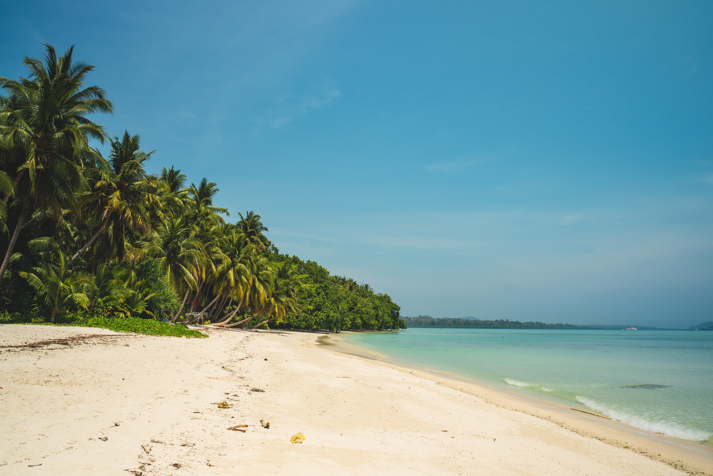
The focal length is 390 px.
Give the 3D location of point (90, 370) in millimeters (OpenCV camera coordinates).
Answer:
(-5776, 2900, 8876)

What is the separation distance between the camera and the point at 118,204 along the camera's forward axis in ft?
74.4

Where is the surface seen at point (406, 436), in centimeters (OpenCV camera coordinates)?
(94, 365, 712)

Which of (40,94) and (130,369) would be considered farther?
(40,94)

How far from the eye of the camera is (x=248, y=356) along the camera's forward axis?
1651 centimetres

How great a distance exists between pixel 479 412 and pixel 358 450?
542cm

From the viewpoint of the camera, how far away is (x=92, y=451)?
4657 mm

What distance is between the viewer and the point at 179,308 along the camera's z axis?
3023 centimetres

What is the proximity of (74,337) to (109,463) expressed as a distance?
11841mm

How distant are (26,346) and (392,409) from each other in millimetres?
9774

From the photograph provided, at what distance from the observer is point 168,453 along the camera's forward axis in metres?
4.91

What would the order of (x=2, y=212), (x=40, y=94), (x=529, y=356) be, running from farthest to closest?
(x=529, y=356) > (x=40, y=94) > (x=2, y=212)

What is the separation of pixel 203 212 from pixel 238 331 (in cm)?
1175

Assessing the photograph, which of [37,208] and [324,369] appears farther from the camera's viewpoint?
[37,208]

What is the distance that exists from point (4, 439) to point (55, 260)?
2118cm

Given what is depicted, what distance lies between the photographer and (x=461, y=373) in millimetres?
21587

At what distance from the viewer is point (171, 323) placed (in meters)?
25.1

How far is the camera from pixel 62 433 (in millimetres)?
5118

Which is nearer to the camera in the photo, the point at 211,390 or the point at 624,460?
the point at 624,460

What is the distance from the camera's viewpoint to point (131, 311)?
76.1 ft

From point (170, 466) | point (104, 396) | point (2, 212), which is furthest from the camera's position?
point (2, 212)

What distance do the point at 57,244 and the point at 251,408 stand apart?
19.6 m

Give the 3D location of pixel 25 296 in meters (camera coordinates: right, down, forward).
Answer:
(-15.73, 2.80, 19.59)
